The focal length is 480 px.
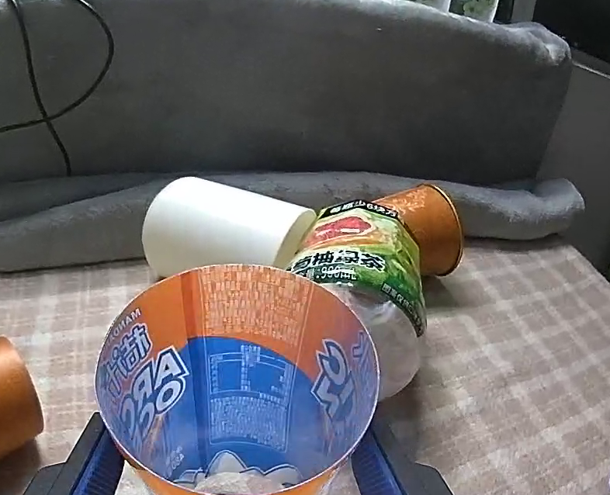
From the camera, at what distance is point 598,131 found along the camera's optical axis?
502 millimetres

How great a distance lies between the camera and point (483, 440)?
240mm

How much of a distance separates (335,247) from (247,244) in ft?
0.18

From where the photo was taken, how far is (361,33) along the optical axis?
0.34 m

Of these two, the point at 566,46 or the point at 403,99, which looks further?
the point at 566,46

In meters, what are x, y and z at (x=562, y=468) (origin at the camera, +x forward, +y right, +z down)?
(0.224, 0.152, 0.119)

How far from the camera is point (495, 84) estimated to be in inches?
16.29

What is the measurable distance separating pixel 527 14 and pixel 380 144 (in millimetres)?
1216

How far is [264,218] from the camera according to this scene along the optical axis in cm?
26.8

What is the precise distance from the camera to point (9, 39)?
0.25 metres

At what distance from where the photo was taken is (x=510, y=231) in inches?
16.70

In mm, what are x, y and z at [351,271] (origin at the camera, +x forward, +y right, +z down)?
(210, 20, 10)

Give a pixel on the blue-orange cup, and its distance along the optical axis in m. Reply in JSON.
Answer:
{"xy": [240, 404], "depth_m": 0.139}

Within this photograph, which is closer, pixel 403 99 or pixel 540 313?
pixel 540 313

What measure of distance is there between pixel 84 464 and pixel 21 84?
285mm

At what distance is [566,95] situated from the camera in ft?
1.49

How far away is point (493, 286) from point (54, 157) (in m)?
0.35

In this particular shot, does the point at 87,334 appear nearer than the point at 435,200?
Yes
